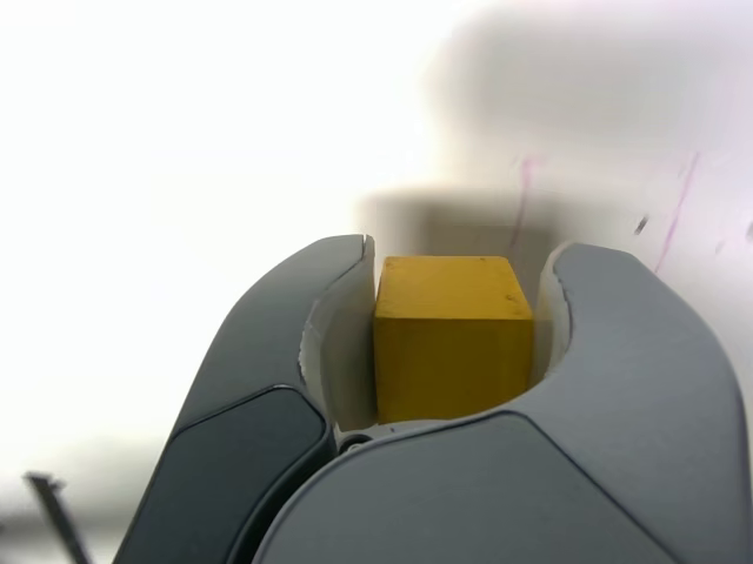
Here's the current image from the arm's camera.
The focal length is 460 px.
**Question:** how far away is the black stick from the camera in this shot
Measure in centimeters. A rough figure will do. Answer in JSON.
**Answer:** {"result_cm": 34}

